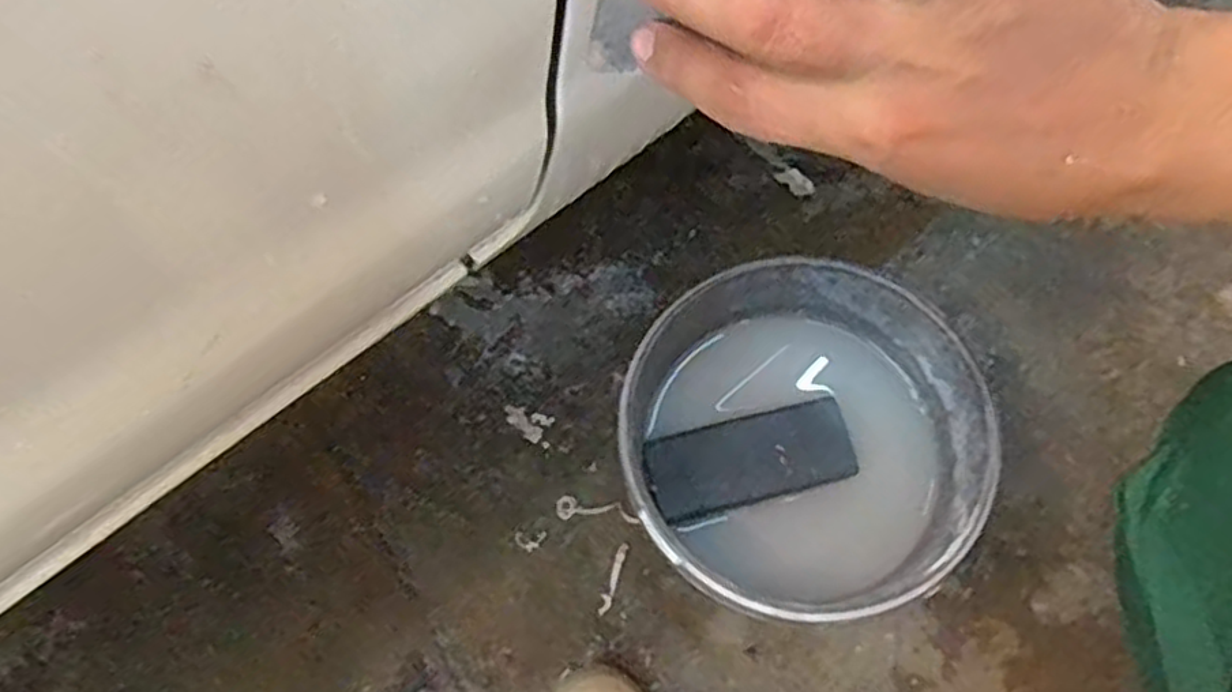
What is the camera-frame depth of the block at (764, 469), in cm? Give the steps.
Edge pixels: (649, 489), (850, 434)
Real size across the view ≈ 14.3 cm
Apparent size = √((850 − 649)² + (489 − 434)²) = 208 px
Focal length ≈ 870 px
Distance = focal length × real size ÷ apparent size = 870 × 14.3 ÷ 208 = 59.8 cm
